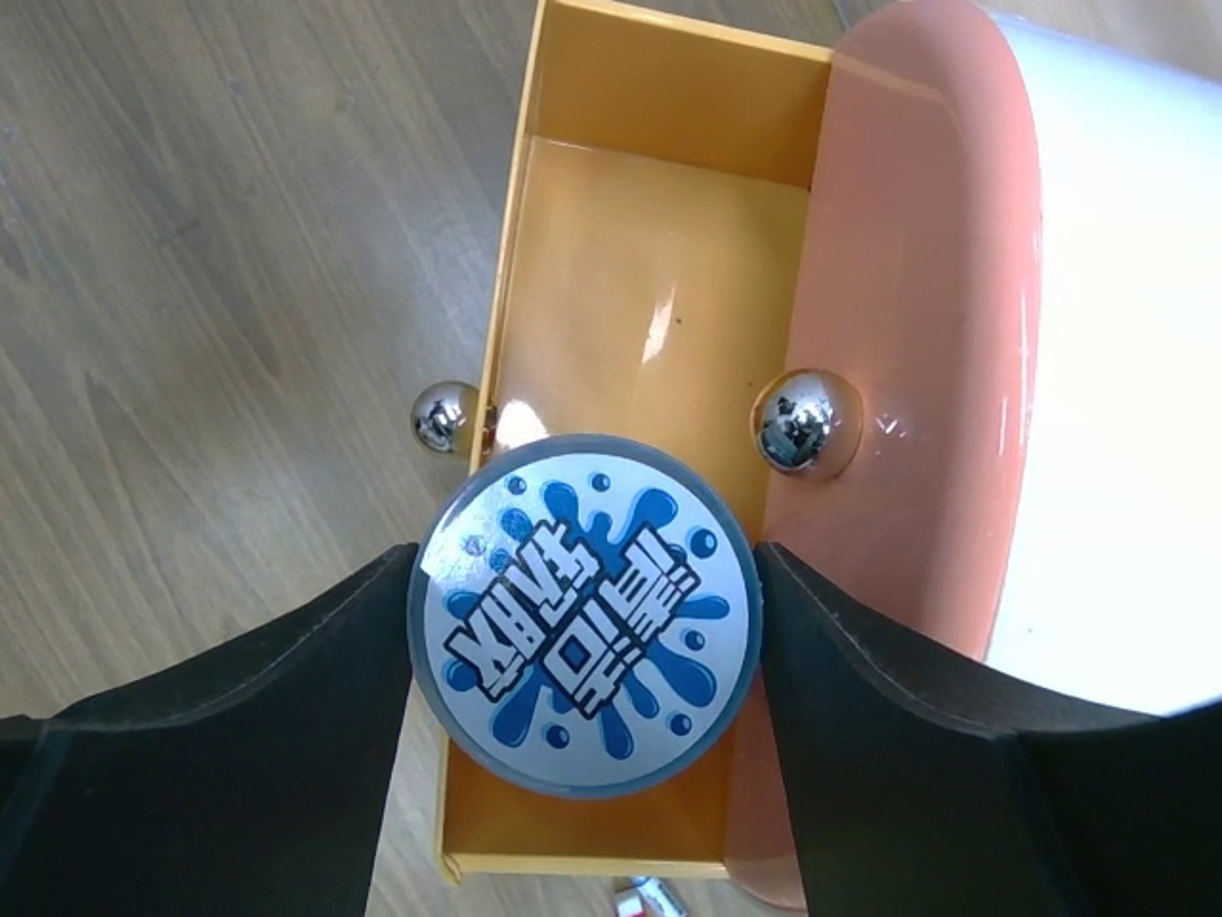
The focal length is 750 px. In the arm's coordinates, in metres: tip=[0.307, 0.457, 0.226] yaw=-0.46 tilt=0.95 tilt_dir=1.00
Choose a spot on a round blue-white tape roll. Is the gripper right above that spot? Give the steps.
Round blue-white tape roll: at (585, 619)
Going straight down, the gripper lands at: (585, 561)
Offset right in the image ≈ -0.004 m
Offset up in the image ≈ -0.008 m
Image right, in the arm's axes = (cos(yaw), sin(yaw)) = (cos(-0.46), sin(-0.46)) = (0.896, -0.444)
Image up, in the arm's axes = (-sin(yaw), cos(yaw)) = (0.444, 0.896)
Move = offset right × image right + offset up × image up = -0.004 × (0.896, -0.444) + (-0.008) × (0.444, 0.896) = (-0.007, -0.005) m
Goal = tip + move = (0.307, 0.457) + (-0.007, -0.005) = (0.300, 0.452) m
Length of the move = √((-0.007)² + (-0.005)²) = 0.009 m
Lined up (within 0.02 m)? 0.009 < 0.02, so yes
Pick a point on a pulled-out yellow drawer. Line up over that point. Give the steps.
Pulled-out yellow drawer: at (631, 249)
Going straight down, the gripper lands at: (585, 561)
Offset right in the image ≈ 0.028 m
Offset up in the image ≈ 0.102 m
Image right, in the arm's axes = (cos(yaw), sin(yaw)) = (cos(-0.46), sin(-0.46)) = (0.896, -0.444)
Image up, in the arm's axes = (-sin(yaw), cos(yaw)) = (0.444, 0.896)
Move = offset right × image right + offset up × image up = 0.028 × (0.896, -0.444) + 0.102 × (0.444, 0.896) = (0.070, 0.079) m
Goal = tip + move = (0.307, 0.457) + (0.070, 0.079) = (0.377, 0.536) m
Length of the move = √(0.070² + 0.079²) = 0.106 m
Already lined up (within 0.02 m)? 0.106 ≥ 0.02, so no
